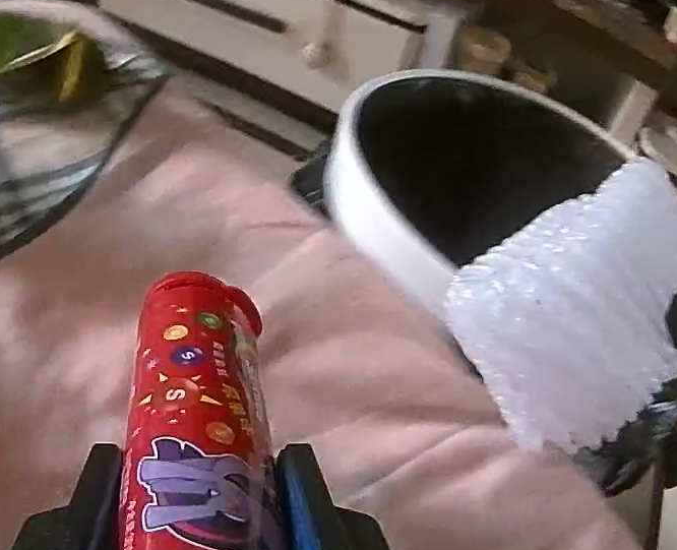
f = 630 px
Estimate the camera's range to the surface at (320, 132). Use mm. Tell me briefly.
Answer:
1217 millimeters, roughly.
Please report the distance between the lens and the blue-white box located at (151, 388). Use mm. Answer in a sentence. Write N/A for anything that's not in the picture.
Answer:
N/A
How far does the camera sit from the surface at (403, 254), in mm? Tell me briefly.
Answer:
Estimated at 224 millimeters.
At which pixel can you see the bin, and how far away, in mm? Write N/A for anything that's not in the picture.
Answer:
(377, 216), 231 millimeters
